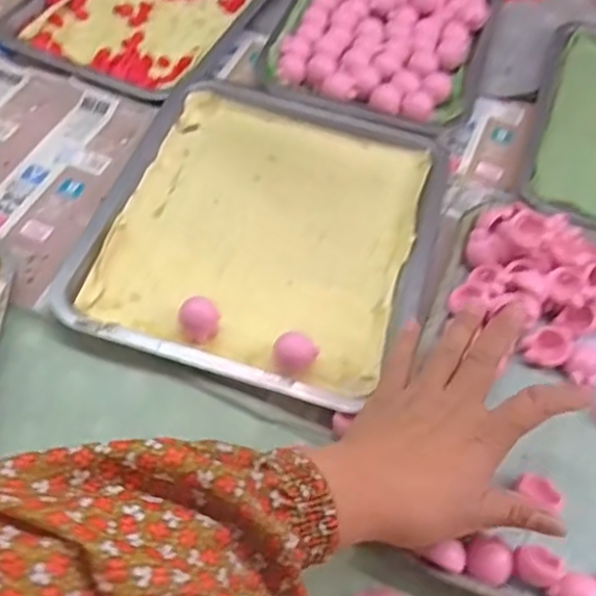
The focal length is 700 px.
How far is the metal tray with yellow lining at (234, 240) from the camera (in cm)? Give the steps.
Endpoints: (94, 215), (419, 312)
Actual size ≈ 27.9 cm
Size in the image = √((419 - 94)² + (312 - 215)²) = 339 px
Depth = focal length × actual size / size in the image = 700 × 27.9 / 339 = 57.6 cm
